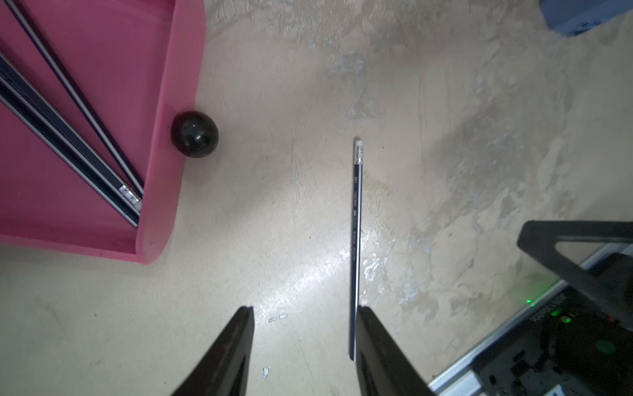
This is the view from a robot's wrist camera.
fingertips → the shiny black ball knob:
12.6 cm
